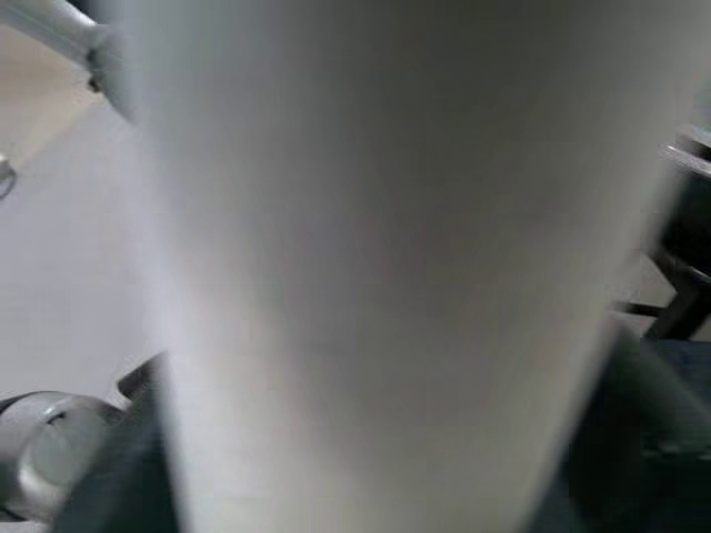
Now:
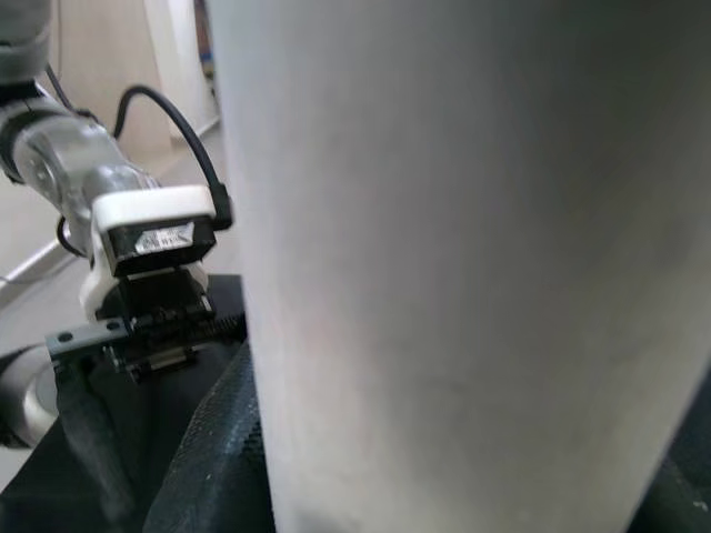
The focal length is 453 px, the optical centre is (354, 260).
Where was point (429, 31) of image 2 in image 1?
out of view
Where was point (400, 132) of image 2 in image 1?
out of view
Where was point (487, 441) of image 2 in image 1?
out of view
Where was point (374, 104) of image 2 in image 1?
out of view
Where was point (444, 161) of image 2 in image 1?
out of view
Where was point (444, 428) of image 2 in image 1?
out of view
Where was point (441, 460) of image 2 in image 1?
out of view
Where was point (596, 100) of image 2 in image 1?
out of view
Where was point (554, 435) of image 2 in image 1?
out of view
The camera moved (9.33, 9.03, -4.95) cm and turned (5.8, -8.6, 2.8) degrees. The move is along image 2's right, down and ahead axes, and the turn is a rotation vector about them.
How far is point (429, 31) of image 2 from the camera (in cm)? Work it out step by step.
Same point in image 1: out of view, so can't triangulate
Estimated depth ≈ 4.1 cm
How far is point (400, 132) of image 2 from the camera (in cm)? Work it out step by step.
Same point in image 1: out of view, so can't triangulate
Estimated depth ≈ 4.4 cm
